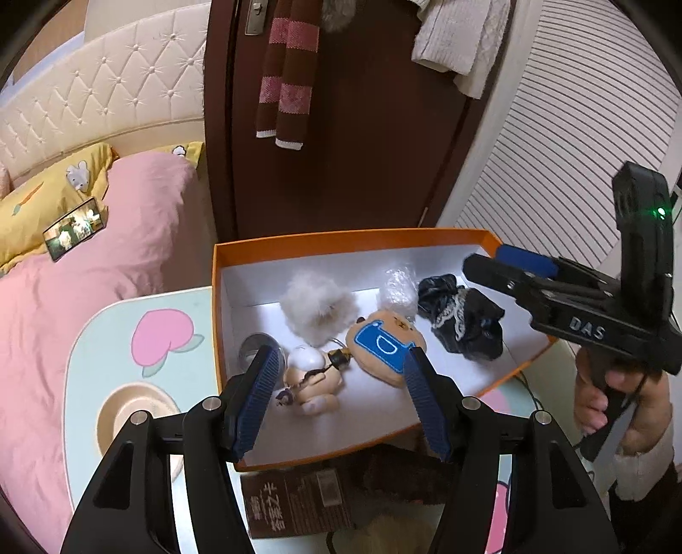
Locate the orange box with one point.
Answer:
(341, 240)

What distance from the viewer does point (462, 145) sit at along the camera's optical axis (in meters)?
0.700

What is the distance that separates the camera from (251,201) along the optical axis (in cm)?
76.2

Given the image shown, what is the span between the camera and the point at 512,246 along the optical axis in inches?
7.61

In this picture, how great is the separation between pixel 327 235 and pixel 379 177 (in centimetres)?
69.5

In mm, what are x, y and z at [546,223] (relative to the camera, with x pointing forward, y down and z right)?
(511, -161, 543)

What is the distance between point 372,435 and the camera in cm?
14.8

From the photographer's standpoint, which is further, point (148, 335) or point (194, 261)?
point (194, 261)

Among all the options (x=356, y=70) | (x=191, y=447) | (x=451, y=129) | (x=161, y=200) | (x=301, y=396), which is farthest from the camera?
(x=451, y=129)

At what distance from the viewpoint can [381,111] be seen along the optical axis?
1.971ft

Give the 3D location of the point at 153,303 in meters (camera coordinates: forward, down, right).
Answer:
(0.185, 0.016, -0.160)

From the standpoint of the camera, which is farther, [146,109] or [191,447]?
[146,109]

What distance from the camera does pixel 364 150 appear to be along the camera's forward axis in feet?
2.275

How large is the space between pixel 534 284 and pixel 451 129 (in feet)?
2.536

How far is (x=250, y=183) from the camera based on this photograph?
0.711 meters

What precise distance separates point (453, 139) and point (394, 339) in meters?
0.802

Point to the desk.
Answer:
(85, 341)

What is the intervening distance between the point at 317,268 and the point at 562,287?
0.161 meters

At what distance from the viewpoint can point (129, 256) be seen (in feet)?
1.091
